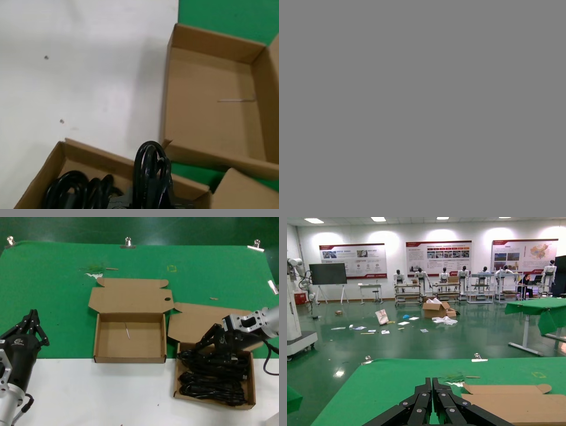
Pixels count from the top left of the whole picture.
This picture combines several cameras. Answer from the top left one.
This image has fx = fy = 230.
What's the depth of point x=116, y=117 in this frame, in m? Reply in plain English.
Point x=116, y=117 is at a depth of 0.35 meters.
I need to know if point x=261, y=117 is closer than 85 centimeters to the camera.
Yes.
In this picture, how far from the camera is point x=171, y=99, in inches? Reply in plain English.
Looking through the camera, point x=171, y=99 is about 15 inches away.
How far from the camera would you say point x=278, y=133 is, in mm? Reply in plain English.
In camera coordinates, point x=278, y=133 has a depth of 353 millimeters.
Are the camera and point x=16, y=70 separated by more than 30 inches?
No.
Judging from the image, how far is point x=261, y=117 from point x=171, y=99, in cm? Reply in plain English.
A string stretched from point x=261, y=117 to point x=171, y=99 would measure 16 centimeters.
